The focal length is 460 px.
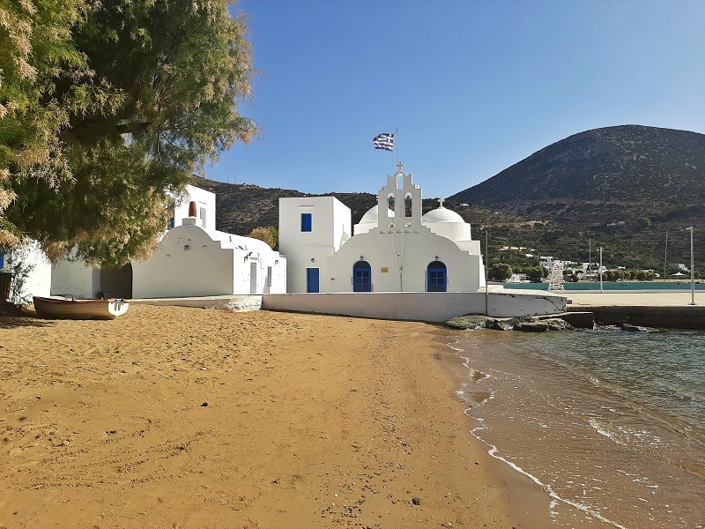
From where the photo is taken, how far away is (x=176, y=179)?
353 inches

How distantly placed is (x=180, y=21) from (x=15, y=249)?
33.4ft

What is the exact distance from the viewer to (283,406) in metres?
6.06

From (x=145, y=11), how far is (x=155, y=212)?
5.94 meters

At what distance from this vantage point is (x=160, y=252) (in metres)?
20.1

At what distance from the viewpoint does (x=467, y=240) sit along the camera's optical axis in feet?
94.0

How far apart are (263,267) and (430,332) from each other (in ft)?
32.4

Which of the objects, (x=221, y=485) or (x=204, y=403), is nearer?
(x=221, y=485)

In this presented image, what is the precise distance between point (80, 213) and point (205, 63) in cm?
397

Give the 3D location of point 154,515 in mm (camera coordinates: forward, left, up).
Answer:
(3225, 1380, -1749)

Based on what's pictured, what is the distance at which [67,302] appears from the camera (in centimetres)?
1176

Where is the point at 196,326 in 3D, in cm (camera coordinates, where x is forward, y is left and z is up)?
(1207, 406, -162)

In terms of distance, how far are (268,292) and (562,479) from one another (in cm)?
2016

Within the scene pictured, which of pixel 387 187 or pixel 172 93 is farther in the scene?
pixel 387 187

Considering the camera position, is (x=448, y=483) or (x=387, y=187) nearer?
(x=448, y=483)

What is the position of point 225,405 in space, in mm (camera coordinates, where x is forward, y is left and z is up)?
(5801, 1598, -1764)

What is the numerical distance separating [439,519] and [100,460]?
2866mm

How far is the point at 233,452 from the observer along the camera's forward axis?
14.5 ft

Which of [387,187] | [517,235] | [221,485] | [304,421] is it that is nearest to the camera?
[221,485]

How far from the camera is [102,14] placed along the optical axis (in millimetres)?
6906

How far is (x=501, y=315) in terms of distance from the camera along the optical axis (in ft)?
66.0

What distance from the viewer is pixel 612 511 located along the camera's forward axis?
12.9 ft

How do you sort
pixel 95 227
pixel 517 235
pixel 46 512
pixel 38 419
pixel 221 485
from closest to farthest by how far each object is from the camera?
pixel 46 512 → pixel 221 485 → pixel 38 419 → pixel 95 227 → pixel 517 235
